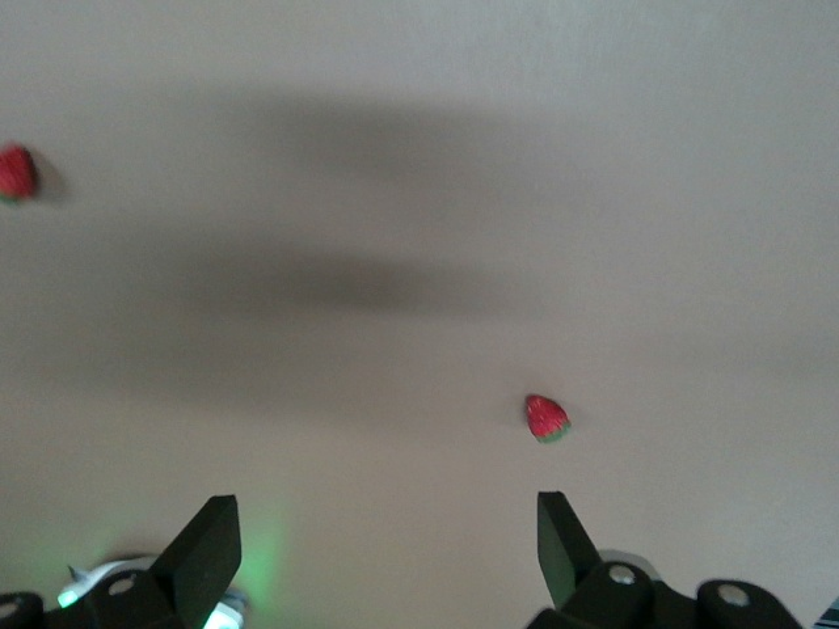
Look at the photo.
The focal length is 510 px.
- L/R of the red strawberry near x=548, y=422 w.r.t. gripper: right
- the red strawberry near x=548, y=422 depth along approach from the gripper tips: 22 cm
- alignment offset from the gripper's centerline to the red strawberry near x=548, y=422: right 11 cm; down 5 cm
